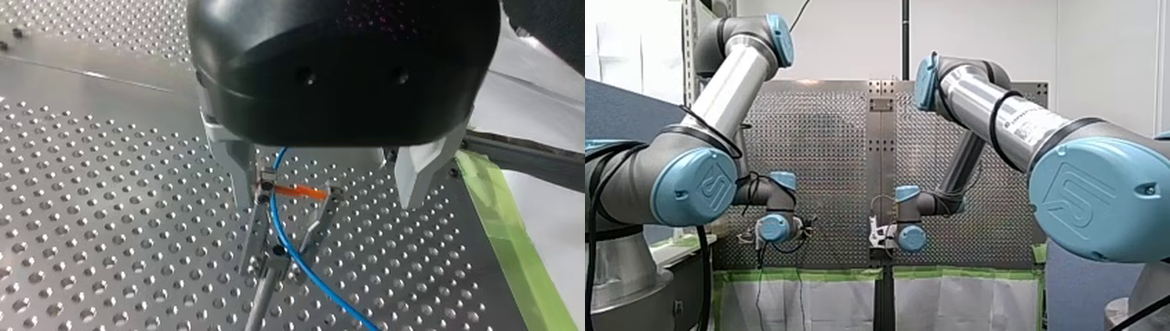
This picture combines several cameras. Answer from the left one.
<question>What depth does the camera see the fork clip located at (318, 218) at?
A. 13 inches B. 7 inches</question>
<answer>B</answer>
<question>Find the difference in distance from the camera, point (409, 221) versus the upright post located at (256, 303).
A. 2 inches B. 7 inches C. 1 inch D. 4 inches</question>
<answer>B</answer>
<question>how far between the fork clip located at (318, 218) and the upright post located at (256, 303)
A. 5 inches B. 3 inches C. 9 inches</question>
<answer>B</answer>
